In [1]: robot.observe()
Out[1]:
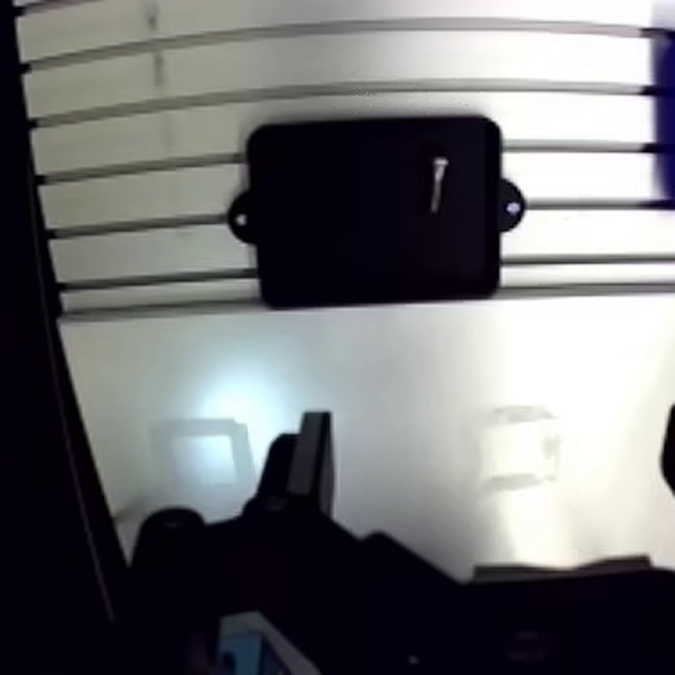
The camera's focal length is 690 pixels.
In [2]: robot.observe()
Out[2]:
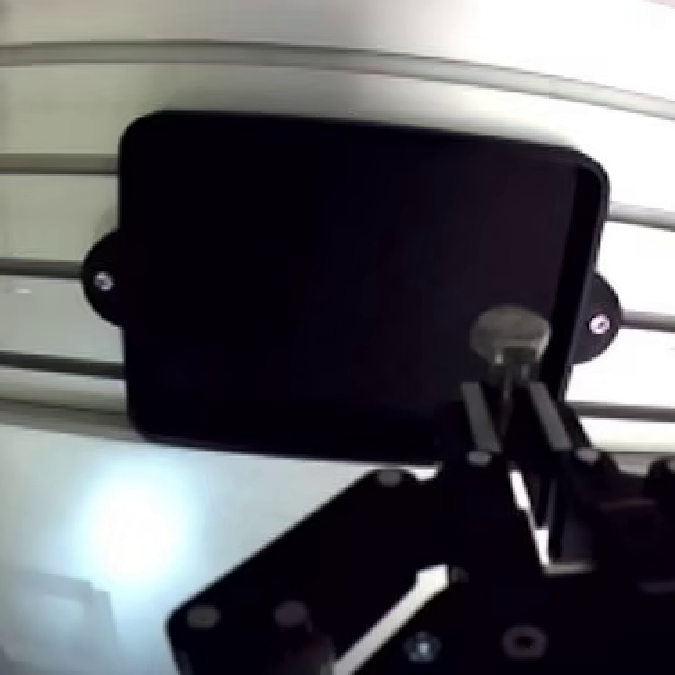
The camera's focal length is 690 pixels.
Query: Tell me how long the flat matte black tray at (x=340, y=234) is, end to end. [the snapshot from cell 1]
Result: around 9.6 inches
